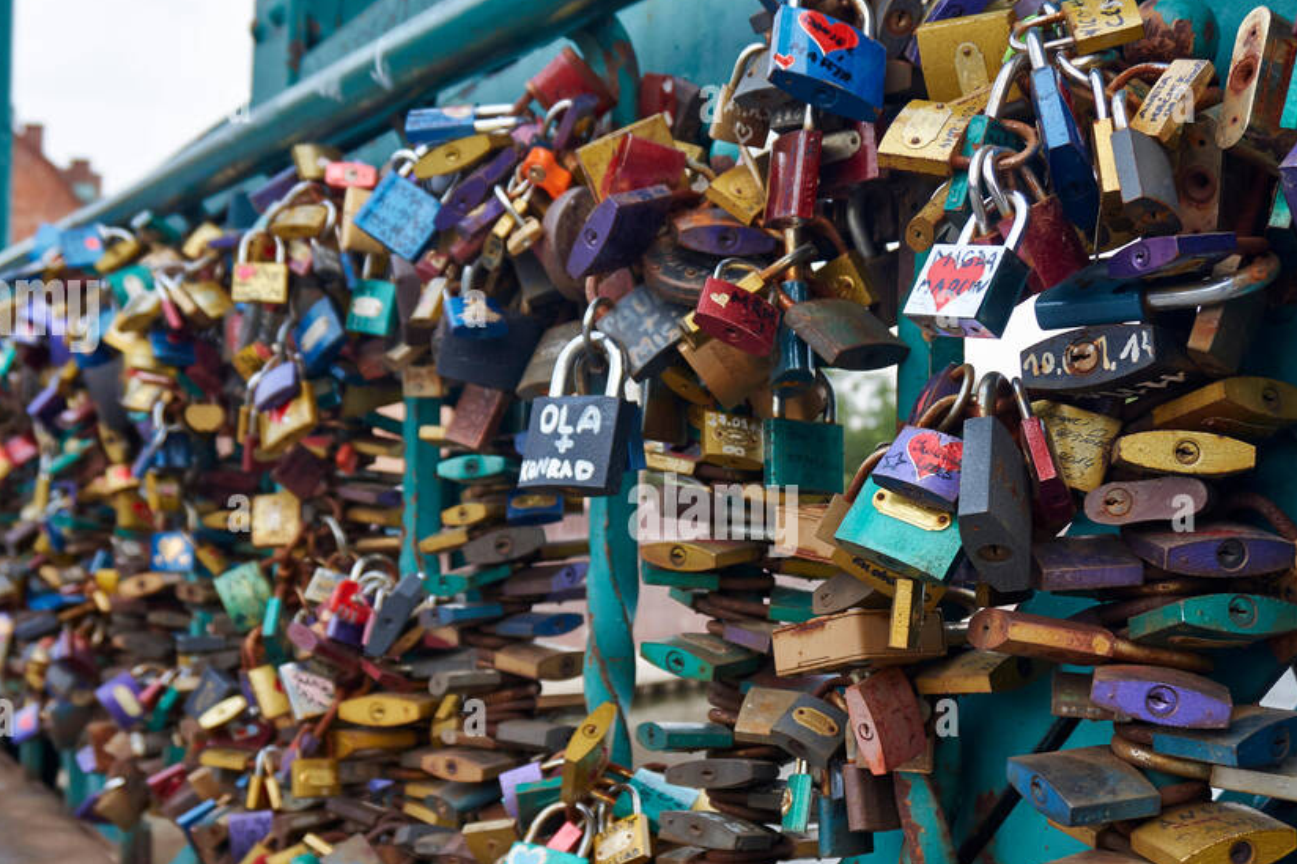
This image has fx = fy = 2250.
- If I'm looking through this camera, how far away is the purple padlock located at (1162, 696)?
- The camera sees the purple padlock located at (1162, 696) at a depth of 807mm.
